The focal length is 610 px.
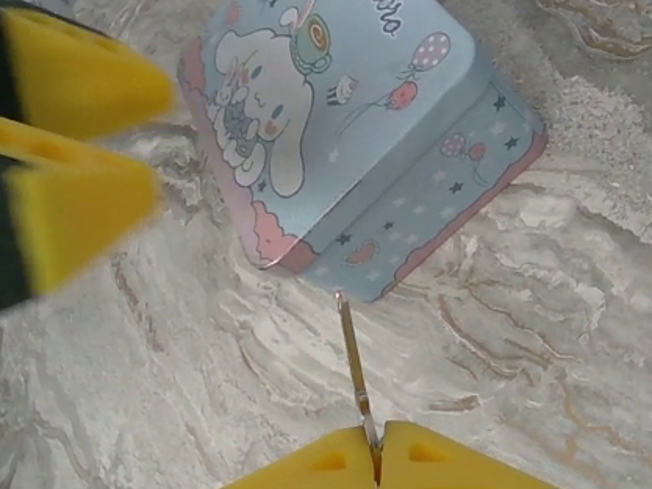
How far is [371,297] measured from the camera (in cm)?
30.0

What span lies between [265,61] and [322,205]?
9.9 centimetres

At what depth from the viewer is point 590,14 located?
0.895 feet

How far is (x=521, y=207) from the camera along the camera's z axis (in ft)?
0.879

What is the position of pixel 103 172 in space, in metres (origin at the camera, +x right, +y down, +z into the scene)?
(-0.055, -0.018, 0.155)

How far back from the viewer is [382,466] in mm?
78

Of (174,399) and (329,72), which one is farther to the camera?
(174,399)

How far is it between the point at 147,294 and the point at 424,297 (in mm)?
233

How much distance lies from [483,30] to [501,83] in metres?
0.096

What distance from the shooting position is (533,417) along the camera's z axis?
0.775 ft

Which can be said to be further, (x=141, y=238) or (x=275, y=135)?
(x=141, y=238)

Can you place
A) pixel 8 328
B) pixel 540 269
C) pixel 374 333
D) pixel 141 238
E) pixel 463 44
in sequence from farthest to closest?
pixel 8 328 > pixel 141 238 > pixel 374 333 > pixel 540 269 > pixel 463 44

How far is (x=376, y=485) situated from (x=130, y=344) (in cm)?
39.4

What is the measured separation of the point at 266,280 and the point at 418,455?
0.287 meters

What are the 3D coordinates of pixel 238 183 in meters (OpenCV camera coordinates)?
(-0.040, -0.028, 0.284)

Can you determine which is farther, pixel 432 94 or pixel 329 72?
pixel 329 72

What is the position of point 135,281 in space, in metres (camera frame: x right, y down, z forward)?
(-0.139, 0.027, 0.460)

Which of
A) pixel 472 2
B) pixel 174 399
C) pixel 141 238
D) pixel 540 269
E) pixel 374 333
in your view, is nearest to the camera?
pixel 540 269

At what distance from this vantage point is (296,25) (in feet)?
0.959

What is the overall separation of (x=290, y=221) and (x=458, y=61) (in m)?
0.092

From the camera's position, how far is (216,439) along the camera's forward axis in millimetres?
352

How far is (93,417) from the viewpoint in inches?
17.36

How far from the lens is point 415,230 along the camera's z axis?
0.273 m
